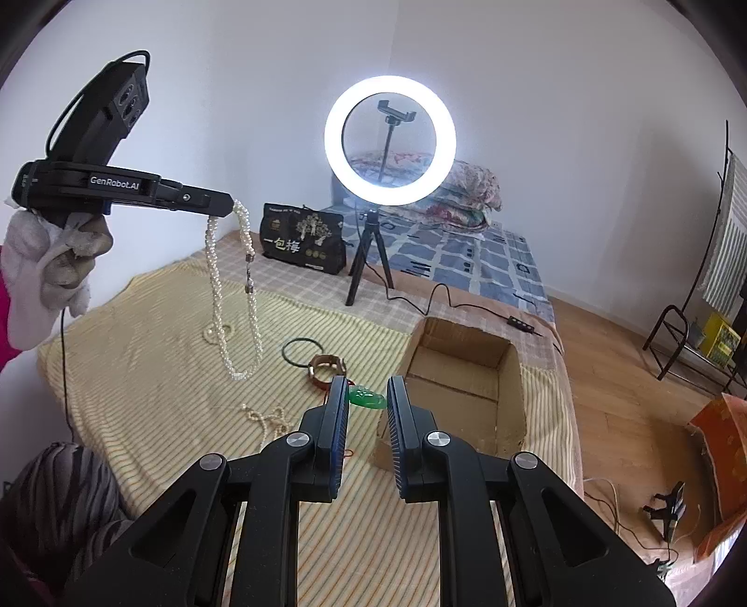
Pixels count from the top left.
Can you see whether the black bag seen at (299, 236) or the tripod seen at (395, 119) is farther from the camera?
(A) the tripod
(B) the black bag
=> B
